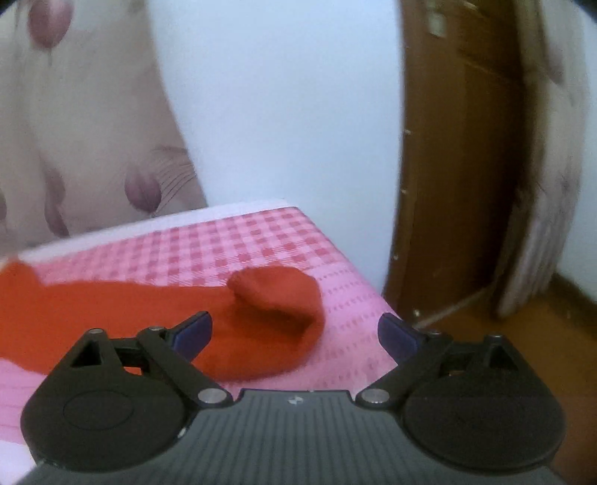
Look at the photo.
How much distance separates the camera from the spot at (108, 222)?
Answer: 356 millimetres
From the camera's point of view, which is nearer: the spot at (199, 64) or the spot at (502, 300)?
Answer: the spot at (199, 64)
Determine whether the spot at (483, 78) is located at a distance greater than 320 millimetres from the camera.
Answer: yes
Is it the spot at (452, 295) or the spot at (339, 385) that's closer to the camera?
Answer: the spot at (339, 385)
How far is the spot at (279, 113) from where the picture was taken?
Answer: 395 millimetres
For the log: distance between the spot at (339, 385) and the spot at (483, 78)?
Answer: 799 millimetres
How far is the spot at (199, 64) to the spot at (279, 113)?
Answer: 149 millimetres
